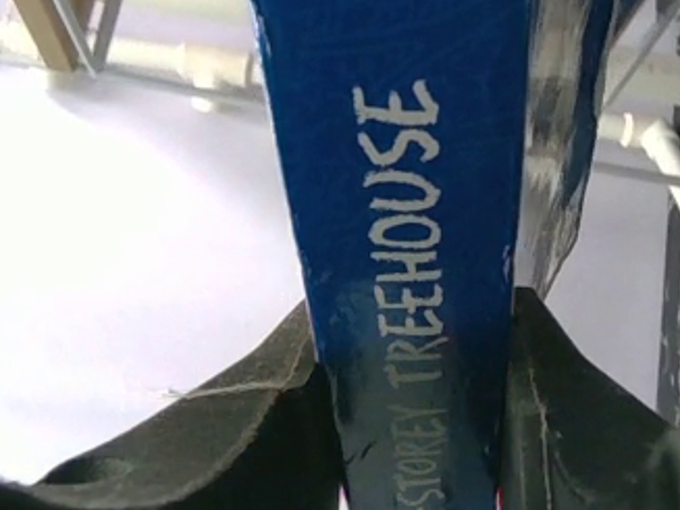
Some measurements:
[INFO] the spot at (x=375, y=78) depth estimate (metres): 0.075
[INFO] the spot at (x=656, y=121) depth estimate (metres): 0.840
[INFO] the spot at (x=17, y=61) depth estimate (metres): 0.837
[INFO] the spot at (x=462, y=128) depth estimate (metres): 0.079
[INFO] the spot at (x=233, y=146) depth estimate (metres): 0.865
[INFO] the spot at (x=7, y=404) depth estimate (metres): 0.839
